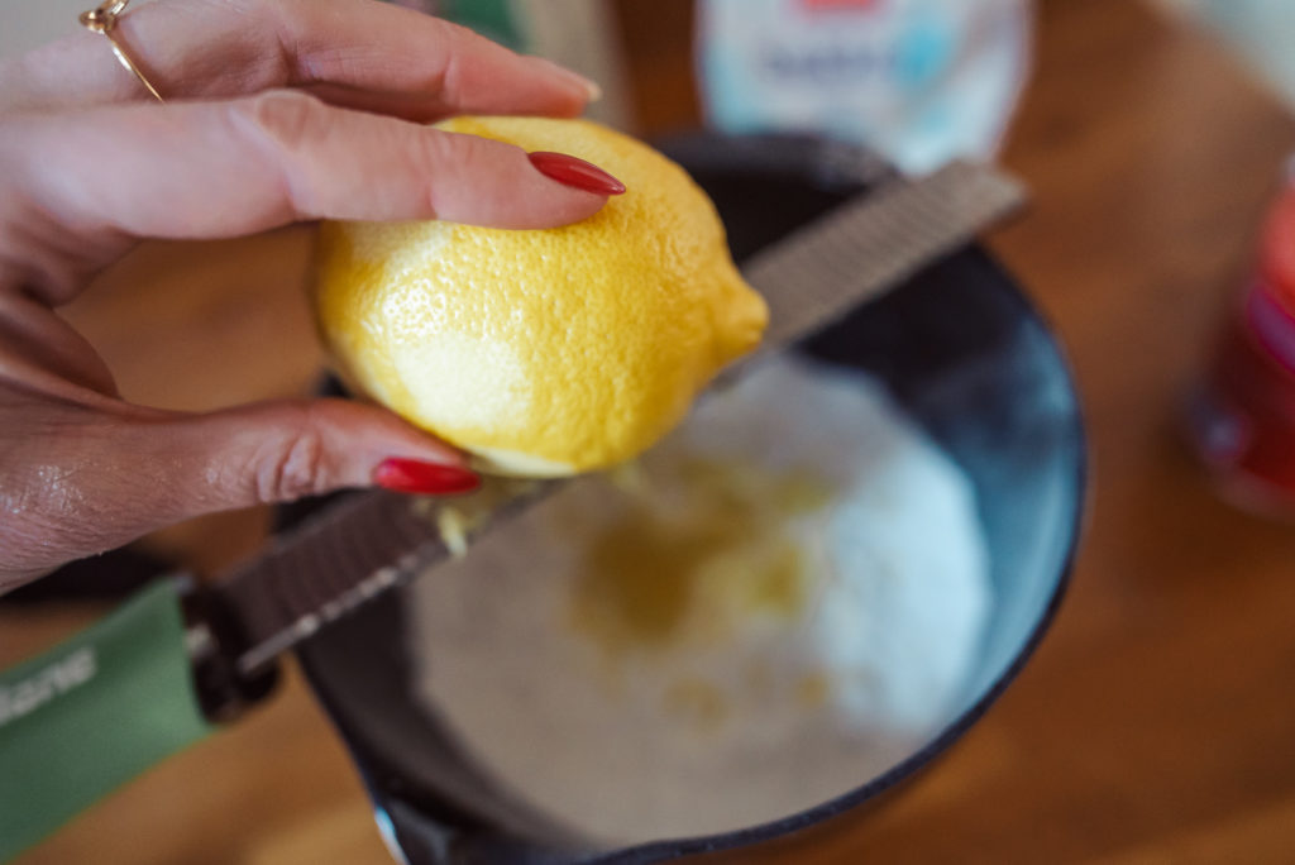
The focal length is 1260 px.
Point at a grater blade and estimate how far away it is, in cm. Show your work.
Pixel: (796, 311)
Edges: (232, 648), (1003, 175)
Span in pixels = √((1003 - 232)² + (648 - 175)²) = 905 px
Actual span ≈ 19.4 cm
Distance from the camera = focal length · actual span / span in pixels = 1260 · 19.4 / 905 = 27.0 cm
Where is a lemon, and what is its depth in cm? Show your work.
Pixel: (544, 312)
Edges: (326, 335), (754, 292)
Span in pixels = √((754 - 326)² + (335 - 292)²) = 430 px
Actual span ≈ 7.2 cm
Distance from the camera = focal length · actual span / span in pixels = 1260 · 7.2 / 430 = 21.1 cm
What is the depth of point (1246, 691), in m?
0.302
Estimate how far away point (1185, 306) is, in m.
0.371
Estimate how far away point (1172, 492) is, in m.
0.337
